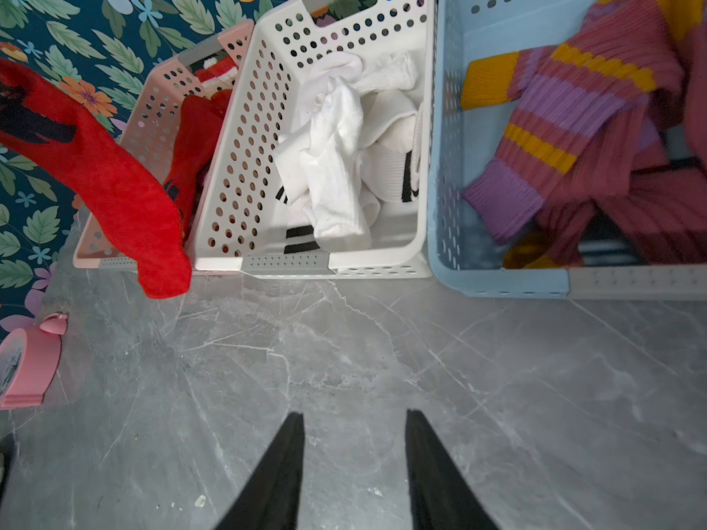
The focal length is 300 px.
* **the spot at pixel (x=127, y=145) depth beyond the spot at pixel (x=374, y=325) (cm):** 13
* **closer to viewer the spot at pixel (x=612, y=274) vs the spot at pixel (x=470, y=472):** spot at pixel (x=612, y=274)
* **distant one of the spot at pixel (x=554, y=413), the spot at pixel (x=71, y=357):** spot at pixel (x=71, y=357)
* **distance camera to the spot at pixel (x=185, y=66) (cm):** 41
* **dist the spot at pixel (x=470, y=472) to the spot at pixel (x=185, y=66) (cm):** 55
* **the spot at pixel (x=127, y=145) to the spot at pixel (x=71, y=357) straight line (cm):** 31
